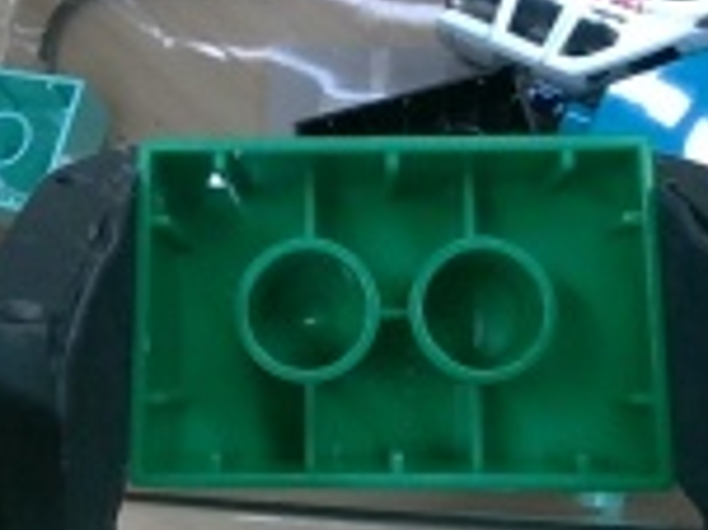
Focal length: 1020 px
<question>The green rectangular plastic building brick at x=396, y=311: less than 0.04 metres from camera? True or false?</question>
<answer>False</answer>
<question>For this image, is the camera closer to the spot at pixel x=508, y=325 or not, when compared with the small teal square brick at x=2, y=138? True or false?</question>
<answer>True</answer>
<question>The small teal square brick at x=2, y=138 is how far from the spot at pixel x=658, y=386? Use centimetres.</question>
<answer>Approximately 17.3 centimetres</answer>
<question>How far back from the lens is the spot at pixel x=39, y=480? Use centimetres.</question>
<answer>Approximately 7.2 centimetres</answer>
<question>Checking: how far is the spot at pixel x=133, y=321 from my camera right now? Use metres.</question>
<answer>Approximately 0.089 metres</answer>
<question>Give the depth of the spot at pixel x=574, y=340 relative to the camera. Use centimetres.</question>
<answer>Approximately 9.1 centimetres</answer>
